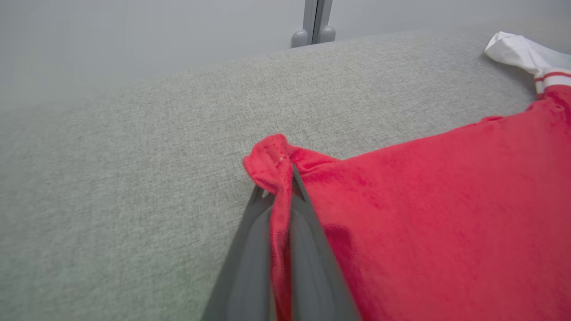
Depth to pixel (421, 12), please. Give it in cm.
From where the picture was taken, pixel (421, 12) is about 55.2 cm away.
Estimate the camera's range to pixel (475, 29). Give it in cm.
Along the camera's viewing axis, pixel (475, 29) is 25.6 cm out.
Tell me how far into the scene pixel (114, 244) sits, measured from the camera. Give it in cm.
Measured from the camera, pixel (114, 244) is 10.1 cm away.
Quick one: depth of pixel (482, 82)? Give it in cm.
Pixel (482, 82) lies at roughly 18.1 cm from the camera.
